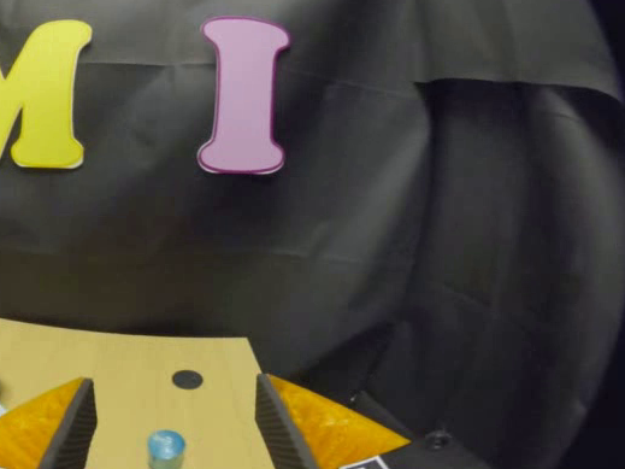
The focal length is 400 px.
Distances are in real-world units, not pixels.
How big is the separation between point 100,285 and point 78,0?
2.048 ft

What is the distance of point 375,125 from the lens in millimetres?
759

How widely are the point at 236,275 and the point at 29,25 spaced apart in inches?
26.49

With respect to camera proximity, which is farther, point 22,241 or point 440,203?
point 440,203

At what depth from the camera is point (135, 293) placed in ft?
2.292

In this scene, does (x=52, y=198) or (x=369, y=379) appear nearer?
(x=52, y=198)

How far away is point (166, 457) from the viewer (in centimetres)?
28.6

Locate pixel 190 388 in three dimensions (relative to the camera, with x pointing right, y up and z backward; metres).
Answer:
(-0.187, -0.296, -0.599)

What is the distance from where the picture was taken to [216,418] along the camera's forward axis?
54.7 centimetres

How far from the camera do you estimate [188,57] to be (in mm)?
600

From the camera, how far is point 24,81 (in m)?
0.515

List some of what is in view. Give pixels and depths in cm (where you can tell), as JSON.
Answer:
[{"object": "blue cap", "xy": [167, 443]}, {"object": "wooden table", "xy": [125, 352], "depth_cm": 64.9}]

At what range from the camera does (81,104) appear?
565mm

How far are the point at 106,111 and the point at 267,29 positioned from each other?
334 millimetres

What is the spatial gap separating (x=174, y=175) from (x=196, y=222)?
10.6cm

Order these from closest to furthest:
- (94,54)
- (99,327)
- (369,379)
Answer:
1. (94,54)
2. (99,327)
3. (369,379)

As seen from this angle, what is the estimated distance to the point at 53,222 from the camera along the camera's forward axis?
23.85 inches

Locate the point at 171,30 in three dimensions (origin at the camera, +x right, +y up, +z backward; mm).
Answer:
(-210, 406, -576)
